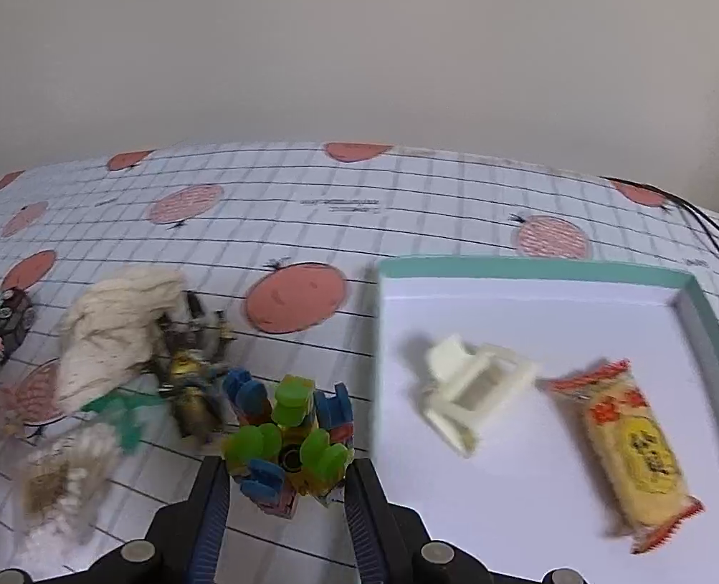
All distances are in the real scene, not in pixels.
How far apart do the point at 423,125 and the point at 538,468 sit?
37.5 cm

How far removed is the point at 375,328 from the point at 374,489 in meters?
0.171

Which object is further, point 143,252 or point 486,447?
point 143,252

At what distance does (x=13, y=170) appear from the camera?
2.112 feet

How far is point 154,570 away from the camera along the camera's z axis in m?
0.063

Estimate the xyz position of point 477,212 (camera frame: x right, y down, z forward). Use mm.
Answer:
(96, -66, 347)

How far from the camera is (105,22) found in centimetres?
42.4

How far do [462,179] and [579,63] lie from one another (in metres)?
0.189

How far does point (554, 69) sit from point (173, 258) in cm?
40.7

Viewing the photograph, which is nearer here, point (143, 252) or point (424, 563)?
point (424, 563)

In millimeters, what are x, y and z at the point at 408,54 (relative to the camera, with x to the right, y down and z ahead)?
(60, -245, 408)

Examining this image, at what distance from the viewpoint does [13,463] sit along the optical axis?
0.205 meters

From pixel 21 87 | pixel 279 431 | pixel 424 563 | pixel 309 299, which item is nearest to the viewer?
pixel 424 563

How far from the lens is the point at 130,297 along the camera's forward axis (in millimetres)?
231

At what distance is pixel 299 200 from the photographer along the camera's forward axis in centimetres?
37.4

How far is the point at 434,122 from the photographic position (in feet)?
1.487

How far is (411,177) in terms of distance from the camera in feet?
1.277
